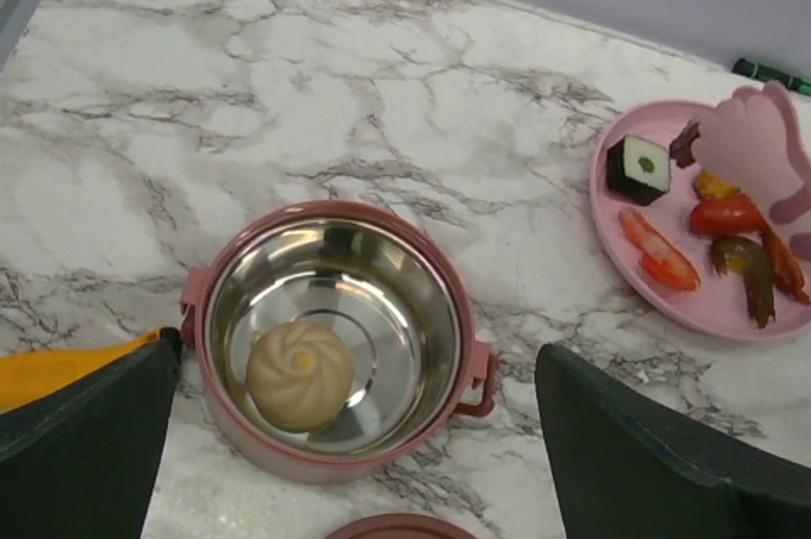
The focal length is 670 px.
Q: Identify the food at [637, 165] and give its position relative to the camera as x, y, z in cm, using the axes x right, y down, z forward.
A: [18.2, -8.0, 47.7]
